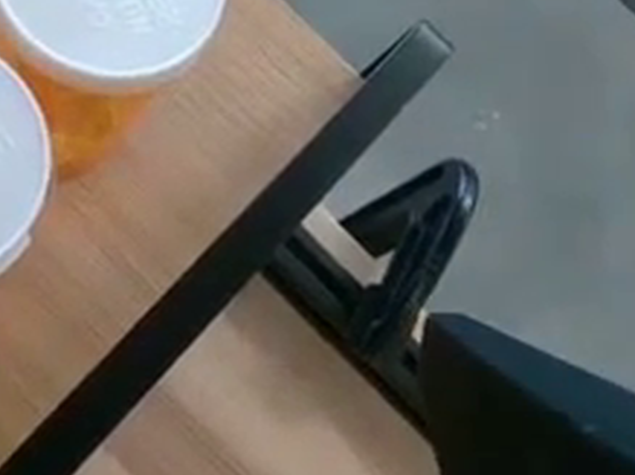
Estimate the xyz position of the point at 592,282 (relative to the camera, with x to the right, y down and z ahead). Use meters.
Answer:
(0.420, 0.068, 1.601)

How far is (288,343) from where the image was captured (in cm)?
39.8

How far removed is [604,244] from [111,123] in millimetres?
1531

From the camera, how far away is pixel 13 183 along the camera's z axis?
0.147 meters

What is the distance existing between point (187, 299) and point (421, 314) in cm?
21.2

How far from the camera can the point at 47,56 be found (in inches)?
6.16

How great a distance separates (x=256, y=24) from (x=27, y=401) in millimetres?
118

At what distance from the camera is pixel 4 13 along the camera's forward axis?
0.155 metres

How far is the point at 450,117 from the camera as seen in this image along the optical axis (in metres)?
1.575

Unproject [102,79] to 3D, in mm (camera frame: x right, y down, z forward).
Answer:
(-38, -28, 161)

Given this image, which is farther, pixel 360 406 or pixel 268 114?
pixel 360 406

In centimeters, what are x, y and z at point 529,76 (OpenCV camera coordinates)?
(34.4, -27.3, 167.0)

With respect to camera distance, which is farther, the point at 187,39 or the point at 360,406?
the point at 360,406

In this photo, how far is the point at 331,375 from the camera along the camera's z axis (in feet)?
1.324

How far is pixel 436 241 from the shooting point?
392 mm

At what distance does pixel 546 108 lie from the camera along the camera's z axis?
5.469 ft

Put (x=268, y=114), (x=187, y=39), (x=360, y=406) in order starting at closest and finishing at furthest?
(x=187, y=39) < (x=268, y=114) < (x=360, y=406)

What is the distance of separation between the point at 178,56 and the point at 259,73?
0.283 feet

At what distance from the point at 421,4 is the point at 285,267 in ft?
4.249

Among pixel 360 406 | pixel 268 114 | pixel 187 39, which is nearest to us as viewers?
pixel 187 39

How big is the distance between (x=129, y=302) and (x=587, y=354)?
1418mm

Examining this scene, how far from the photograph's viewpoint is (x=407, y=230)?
0.412 meters
